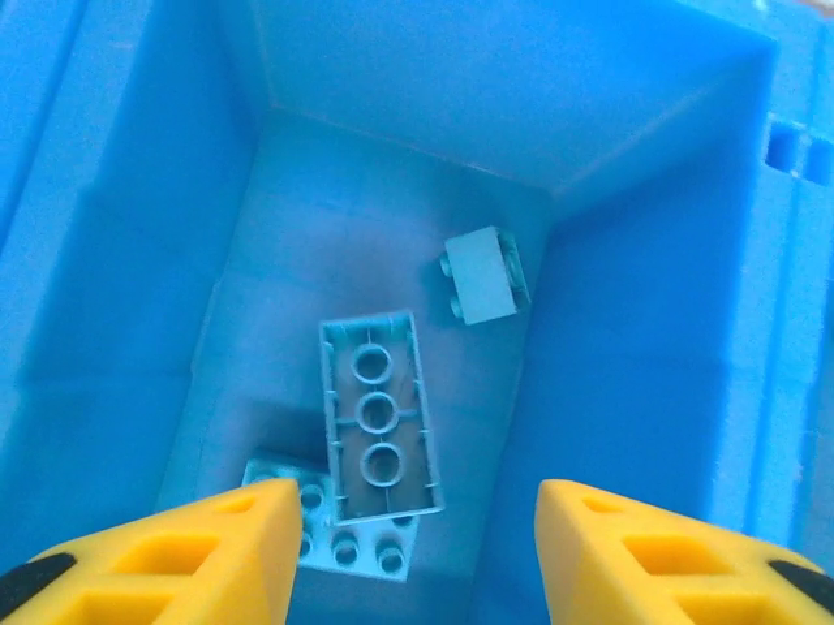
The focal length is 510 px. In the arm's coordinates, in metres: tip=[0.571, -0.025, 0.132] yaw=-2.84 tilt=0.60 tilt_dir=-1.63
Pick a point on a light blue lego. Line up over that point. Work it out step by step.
Light blue lego: at (381, 449)
Where the gripper would land: (365, 443)
Gap right in the picture: about 0.005 m
Gap up in the picture: about -0.003 m
Picture right, in the arm's axes = (cos(yaw), sin(yaw)) = (cos(-2.84), sin(-2.84)) = (-0.955, -0.297)
Picture up, in the arm's axes = (-sin(yaw), cos(yaw)) = (0.297, -0.955)
Move = gap right * picture right + gap up * picture up = 0.005 * (-0.955, -0.297) + (-0.003) * (0.297, -0.955) = (-0.006, 0.001) m
New position = tip + move = (0.571, -0.025) + (-0.006, 0.001) = (0.565, -0.024) m
Distance to move = sqrt((-0.006)^2 + 0.001^2) = 0.006 m
Lined up before the move (within 0.02 m)? 0.006 < 0.02, so yes
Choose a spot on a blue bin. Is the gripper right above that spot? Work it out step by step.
Blue bin: at (232, 175)
Where the gripper would land: (365, 443)
Gap right in the picture: about -0.045 m
Gap up in the picture: about 0.090 m
Picture right, in the arm's axes = (cos(yaw), sin(yaw)) = (cos(-2.84), sin(-2.84)) = (-0.955, -0.297)
Picture up, in the arm's axes = (-sin(yaw), cos(yaw)) = (0.297, -0.955)
Move = gap right * picture right + gap up * picture up = -0.045 * (-0.955, -0.297) + 0.090 * (0.297, -0.955) = (0.070, -0.073) m
New position = tip + move = (0.571, -0.025) + (0.070, -0.073) = (0.641, -0.098) m
Distance to move = sqrt(0.070^2 + (-0.073)^2) = 0.101 m
Lined up (within 0.02 m)? 0.101 >= 0.02, so no
